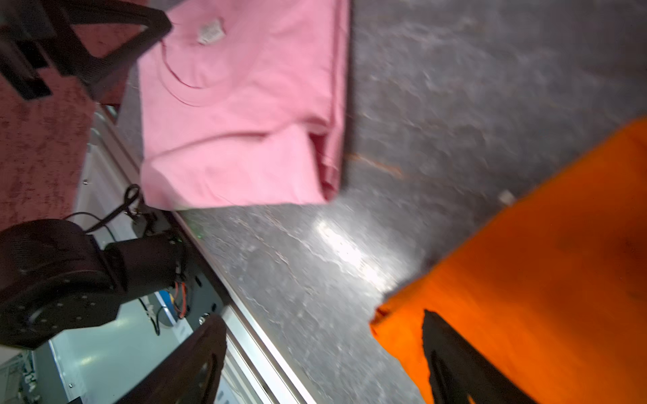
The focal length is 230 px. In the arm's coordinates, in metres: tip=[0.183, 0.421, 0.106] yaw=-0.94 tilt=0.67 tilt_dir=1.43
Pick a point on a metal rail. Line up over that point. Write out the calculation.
Metal rail: pixel (217, 279)
Where the gripper would land: (378, 268)
Error right in the image ≈ -0.180 m
Error up in the image ≈ -0.038 m
Image right, in the arm's axes = (cos(yaw), sin(yaw)) = (cos(-0.94), sin(-0.94)) = (0.590, -0.808)
Image up, in the arm's axes = (-sin(yaw), cos(yaw)) = (0.808, 0.590)
Move = error right × image right + error up × image up = -0.180 × (0.590, -0.808) + (-0.038) × (0.808, 0.590) = (-0.137, 0.123) m
New position = tip + move = (0.183, 0.421) + (-0.137, 0.123) = (0.046, 0.544) m
Length of the move = √((-0.137)² + 0.123²) = 0.184 m
Lined up before moving (within 0.02 m)? 0.184 ≥ 0.02, so no
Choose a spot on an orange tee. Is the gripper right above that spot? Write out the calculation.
Orange tee: pixel (542, 279)
Where the gripper would land: (378, 268)
Error right in the image ≈ 0.091 m
Error up in the image ≈ 0.011 m, ignoring height (the point only appears below the landing spot because of the viewpoint)
Image right, in the arm's axes = (cos(yaw), sin(yaw)) = (cos(-0.94), sin(-0.94)) = (0.590, -0.808)
Image up, in the arm's axes = (-sin(yaw), cos(yaw)) = (0.808, 0.590)
Move = error right × image right + error up × image up = 0.091 × (0.590, -0.808) + 0.011 × (0.808, 0.590) = (0.063, -0.067) m
New position = tip + move = (0.183, 0.421) + (0.063, -0.067) = (0.246, 0.354) m
Length of the move = √(0.063² + (-0.067)²) = 0.092 m
Lined up (within 0.02 m)? 0.092 ≥ 0.02, so no
